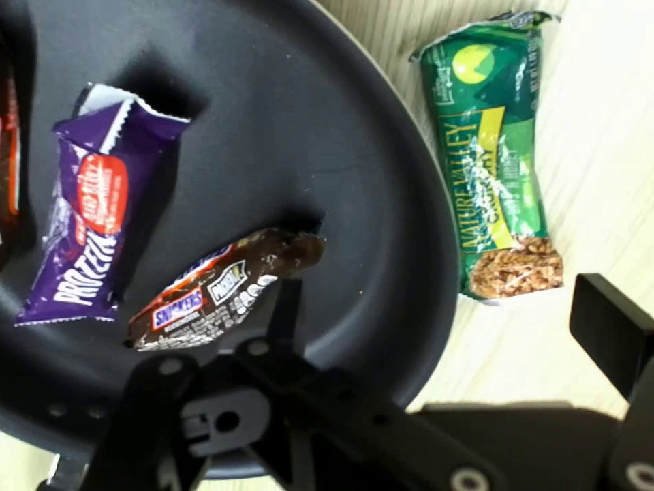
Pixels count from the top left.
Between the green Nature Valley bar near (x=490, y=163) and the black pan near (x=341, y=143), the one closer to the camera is the green Nature Valley bar.
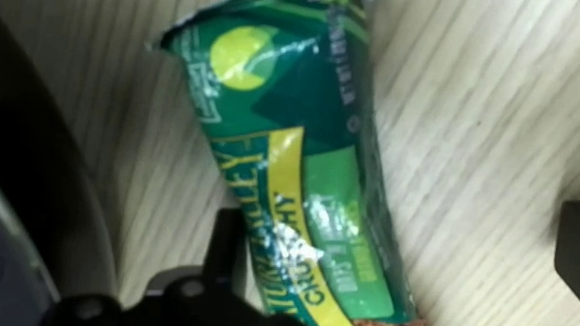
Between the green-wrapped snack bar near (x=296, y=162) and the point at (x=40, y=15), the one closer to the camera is the green-wrapped snack bar near (x=296, y=162).
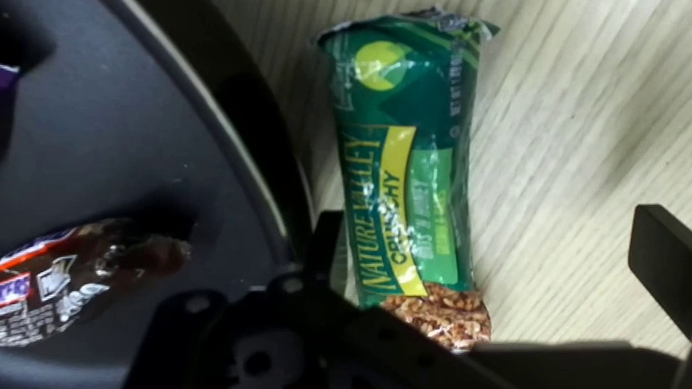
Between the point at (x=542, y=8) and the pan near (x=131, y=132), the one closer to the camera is the point at (x=542, y=8).
